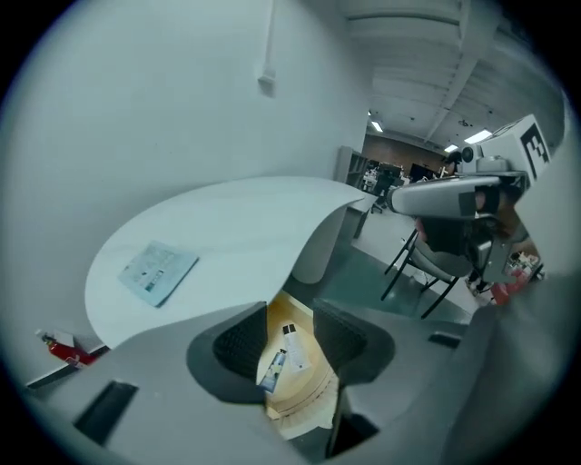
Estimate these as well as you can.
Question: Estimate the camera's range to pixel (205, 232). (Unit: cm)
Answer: 29.6

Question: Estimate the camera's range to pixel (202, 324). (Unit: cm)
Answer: 6.3

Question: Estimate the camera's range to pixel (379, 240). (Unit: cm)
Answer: 214.0

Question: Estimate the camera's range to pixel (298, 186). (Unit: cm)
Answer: 68.8

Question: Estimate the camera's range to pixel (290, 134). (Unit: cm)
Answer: 82.3

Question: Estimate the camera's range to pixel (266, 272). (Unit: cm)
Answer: 22.4

